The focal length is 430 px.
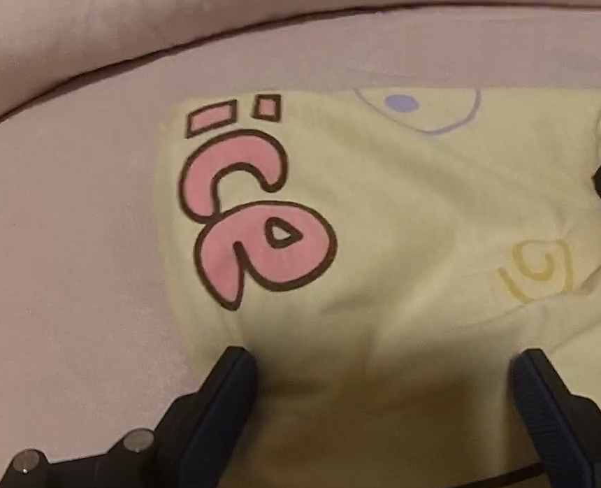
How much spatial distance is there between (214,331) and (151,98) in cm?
14.3

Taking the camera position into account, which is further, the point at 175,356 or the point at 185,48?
the point at 185,48

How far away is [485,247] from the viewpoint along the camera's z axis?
0.438 ft

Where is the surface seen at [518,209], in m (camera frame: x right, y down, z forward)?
(0.077, -0.013, 0.138)

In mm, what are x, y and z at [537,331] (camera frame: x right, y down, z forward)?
(71, 27, 114)

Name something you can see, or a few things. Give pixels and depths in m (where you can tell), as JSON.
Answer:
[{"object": "pink bed sheet", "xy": [4, 276]}, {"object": "yellow cartoon-print pants", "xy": [423, 235], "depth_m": 0.135}]

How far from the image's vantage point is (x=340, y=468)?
103 mm

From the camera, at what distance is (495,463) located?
0.320ft

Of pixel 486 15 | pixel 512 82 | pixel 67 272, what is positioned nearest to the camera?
pixel 67 272

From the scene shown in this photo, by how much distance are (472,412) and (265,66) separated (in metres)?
0.188

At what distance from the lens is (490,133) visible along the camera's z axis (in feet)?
0.514

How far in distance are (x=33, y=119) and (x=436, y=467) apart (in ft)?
0.909

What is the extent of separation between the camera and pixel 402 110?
0.162 meters

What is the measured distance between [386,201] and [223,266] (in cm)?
5.7

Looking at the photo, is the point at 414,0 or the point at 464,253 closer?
the point at 464,253

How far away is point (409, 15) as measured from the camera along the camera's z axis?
23.5cm

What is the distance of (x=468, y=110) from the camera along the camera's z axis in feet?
0.531

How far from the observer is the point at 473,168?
14.5cm
